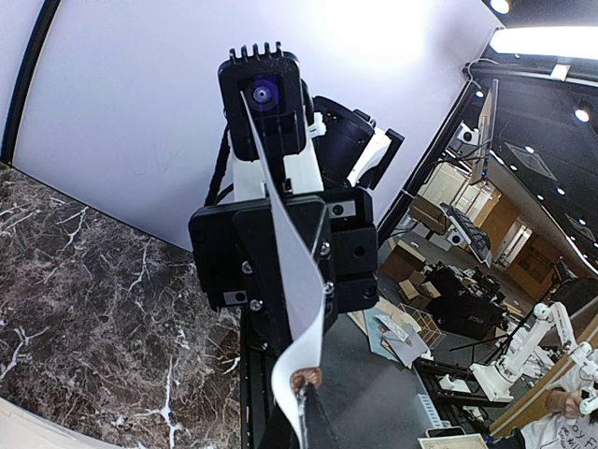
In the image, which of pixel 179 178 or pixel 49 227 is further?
pixel 179 178

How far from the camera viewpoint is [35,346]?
1.035 ft

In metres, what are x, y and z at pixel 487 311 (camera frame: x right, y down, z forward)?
(2.326, 1.021, 3.226)

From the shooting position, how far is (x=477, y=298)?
3.120m

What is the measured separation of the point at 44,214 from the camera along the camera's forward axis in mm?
531

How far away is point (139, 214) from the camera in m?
0.742

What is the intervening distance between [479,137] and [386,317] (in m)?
0.562

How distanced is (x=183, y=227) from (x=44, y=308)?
16.80 inches

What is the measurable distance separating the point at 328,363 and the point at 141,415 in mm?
401

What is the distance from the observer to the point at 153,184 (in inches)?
28.19

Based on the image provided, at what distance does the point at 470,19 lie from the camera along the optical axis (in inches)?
23.93

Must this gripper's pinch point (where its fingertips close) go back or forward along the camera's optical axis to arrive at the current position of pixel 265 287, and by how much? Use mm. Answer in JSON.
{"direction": "forward", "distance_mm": 27}

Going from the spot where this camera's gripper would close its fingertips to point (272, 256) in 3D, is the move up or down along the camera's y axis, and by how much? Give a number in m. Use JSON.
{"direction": "up", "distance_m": 0.042}

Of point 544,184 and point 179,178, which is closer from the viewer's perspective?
point 179,178

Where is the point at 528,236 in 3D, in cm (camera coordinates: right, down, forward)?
(431.6, 19.0, 473.6)

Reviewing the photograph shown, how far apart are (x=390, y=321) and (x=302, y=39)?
784mm

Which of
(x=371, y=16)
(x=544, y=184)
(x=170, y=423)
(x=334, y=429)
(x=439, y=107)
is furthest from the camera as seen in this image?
(x=544, y=184)

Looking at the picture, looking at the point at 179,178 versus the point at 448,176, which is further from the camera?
the point at 448,176

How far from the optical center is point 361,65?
65.0cm

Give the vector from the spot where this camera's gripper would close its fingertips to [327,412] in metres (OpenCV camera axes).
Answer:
(0.062, 0.277, 0.407)

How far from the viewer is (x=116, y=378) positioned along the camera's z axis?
14.18 inches

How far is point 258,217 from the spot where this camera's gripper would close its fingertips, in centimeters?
8.4

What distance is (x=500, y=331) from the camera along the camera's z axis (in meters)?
3.421

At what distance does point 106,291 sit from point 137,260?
123 mm

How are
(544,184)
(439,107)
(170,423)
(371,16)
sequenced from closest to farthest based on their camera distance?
1. (170,423)
2. (371,16)
3. (439,107)
4. (544,184)

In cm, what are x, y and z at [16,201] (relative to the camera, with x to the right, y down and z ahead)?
(-57.7, -5.1, 50.0)
